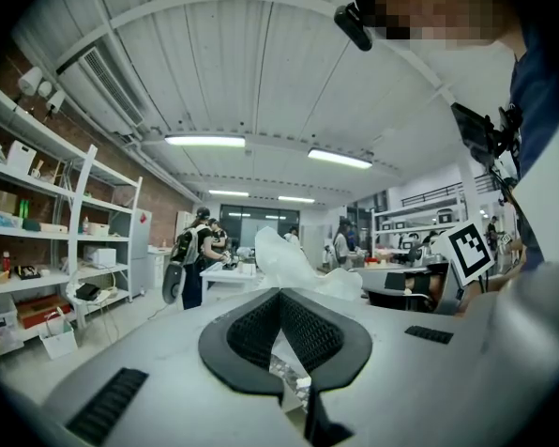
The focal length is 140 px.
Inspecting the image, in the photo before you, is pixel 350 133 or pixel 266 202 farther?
pixel 266 202

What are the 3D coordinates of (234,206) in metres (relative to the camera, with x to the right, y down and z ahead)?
(-1.703, -0.661, 5.242)

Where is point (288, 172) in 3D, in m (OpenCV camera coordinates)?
(0.229, -1.302, 3.466)

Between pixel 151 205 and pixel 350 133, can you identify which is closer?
pixel 350 133

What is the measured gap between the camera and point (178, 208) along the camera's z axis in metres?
4.059

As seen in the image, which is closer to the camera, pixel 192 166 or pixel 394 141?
pixel 394 141

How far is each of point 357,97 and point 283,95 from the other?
921 millimetres

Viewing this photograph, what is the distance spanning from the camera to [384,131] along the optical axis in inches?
67.24

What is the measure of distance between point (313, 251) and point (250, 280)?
462.5 cm

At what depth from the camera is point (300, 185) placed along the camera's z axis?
4.291 meters

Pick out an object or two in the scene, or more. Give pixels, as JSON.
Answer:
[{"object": "bag", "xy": [292, 266]}]

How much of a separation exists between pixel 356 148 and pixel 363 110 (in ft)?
3.001

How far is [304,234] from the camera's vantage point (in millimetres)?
5685

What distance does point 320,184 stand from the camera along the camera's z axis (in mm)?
4153

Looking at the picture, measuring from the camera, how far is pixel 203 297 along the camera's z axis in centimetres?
133.0

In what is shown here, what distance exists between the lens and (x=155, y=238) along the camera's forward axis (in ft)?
9.711

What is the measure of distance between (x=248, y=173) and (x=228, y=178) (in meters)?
0.713

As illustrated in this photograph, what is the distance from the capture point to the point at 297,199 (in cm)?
462.6
